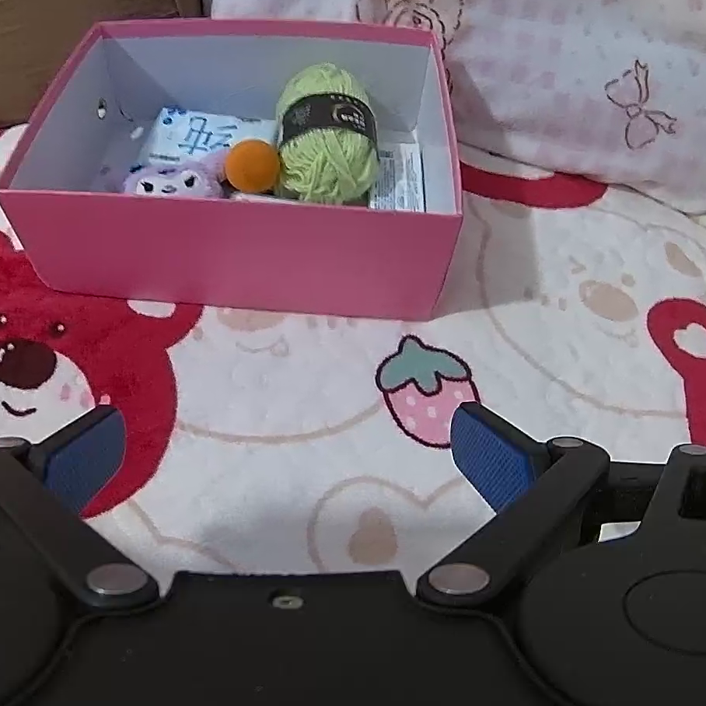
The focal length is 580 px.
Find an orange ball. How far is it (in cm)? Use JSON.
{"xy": [251, 165], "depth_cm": 43.7}
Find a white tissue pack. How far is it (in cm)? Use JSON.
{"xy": [199, 136], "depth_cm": 50.4}
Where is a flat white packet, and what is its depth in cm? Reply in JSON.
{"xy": [401, 183], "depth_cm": 46.3}
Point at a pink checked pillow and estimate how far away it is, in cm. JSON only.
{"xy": [564, 0], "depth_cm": 41.2}
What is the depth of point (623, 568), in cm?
5.7
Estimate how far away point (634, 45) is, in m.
0.41
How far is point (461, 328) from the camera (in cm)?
40.2
